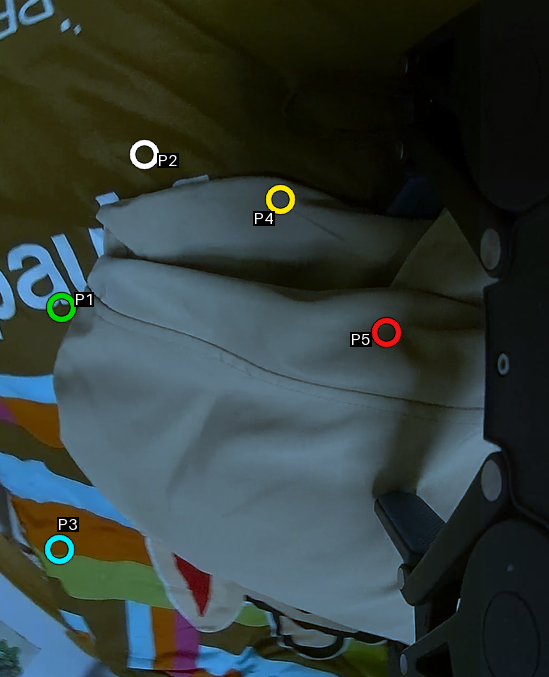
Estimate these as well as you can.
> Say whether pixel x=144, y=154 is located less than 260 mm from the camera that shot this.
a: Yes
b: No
a
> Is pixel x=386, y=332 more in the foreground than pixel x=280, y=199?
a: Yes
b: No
a
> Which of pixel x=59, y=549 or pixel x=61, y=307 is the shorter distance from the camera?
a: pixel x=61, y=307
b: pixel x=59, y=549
a
